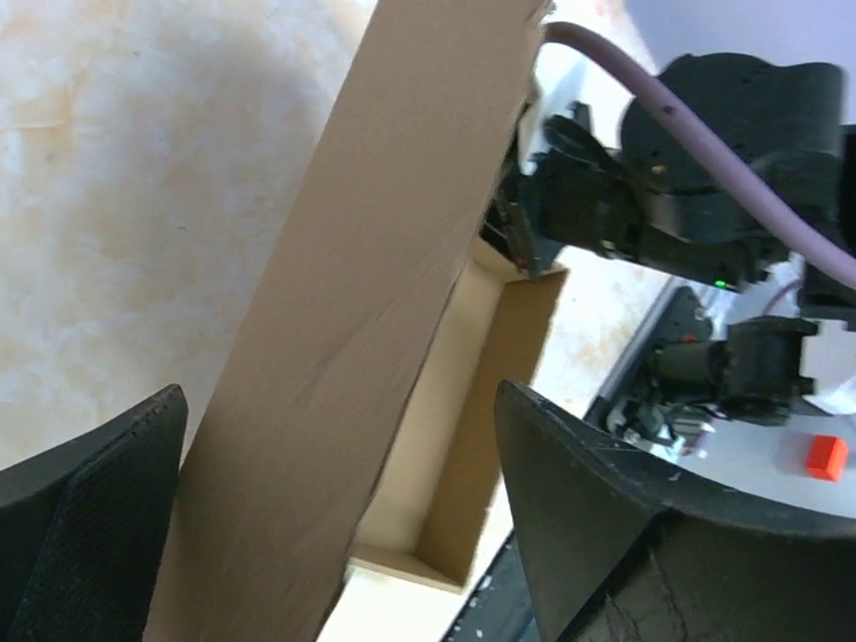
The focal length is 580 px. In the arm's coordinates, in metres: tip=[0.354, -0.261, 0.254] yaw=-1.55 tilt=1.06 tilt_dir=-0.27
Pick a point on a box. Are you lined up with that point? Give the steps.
Box: at (304, 413)
Spot straight below the gripper: (169, 390)
Gap right in the image ≈ -0.018 m (as if seen from straight overhead; perspective puts the point's pixel right of the landing spot)
Gap up in the image ≈ -0.004 m
Image right, in the arm's axes = (cos(yaw), sin(yaw)) = (cos(-1.55), sin(-1.55)) = (0.021, -1.000)
Image up, in the arm's axes = (-sin(yaw), cos(yaw)) = (1.000, 0.021)
Move = gap right × image right + gap up × image up = -0.018 × (0.021, -1.000) + (-0.004) × (1.000, 0.021) = (-0.004, 0.018) m
New position = tip + move = (0.354, -0.261) + (-0.004, 0.018) = (0.350, -0.243) m
Distance to move = √((-0.004)² + 0.018²) = 0.018 m
Lined up (within 0.02 m)? 0.018 < 0.02, so yes
